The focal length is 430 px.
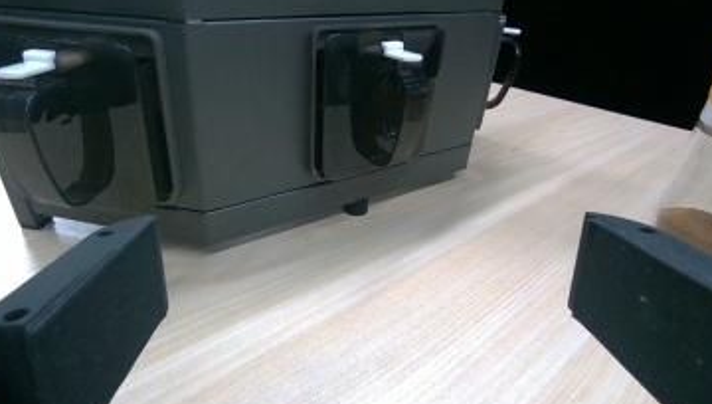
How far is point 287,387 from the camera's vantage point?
0.16m

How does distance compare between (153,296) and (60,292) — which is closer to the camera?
(60,292)

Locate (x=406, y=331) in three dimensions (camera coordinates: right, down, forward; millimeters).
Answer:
(22, 57, 192)

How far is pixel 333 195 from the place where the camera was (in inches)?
10.29

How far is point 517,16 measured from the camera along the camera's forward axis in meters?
1.09

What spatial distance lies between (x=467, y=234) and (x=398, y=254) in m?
0.05

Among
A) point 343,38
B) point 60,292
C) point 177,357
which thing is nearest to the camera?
point 60,292

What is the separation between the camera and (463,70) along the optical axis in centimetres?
28.2

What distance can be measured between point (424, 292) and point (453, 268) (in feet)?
0.09

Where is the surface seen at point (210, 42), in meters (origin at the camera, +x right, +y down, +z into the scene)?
(-0.061, -0.067, 0.176)

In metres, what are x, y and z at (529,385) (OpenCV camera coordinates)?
(0.068, 0.072, 0.172)

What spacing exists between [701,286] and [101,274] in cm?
9.7

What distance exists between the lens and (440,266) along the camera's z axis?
238 millimetres

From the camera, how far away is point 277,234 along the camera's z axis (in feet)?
0.83

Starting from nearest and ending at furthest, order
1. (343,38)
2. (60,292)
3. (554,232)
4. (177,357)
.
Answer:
(60,292), (177,357), (343,38), (554,232)

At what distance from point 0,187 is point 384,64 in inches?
10.56

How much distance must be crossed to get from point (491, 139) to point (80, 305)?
40.9cm

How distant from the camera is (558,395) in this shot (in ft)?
0.56

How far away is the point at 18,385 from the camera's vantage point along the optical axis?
0.06 m

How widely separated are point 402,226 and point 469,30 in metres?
0.13

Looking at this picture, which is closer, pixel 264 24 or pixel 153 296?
pixel 153 296

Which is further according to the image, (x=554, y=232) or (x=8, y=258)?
(x=554, y=232)

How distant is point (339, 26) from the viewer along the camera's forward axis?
20.7cm
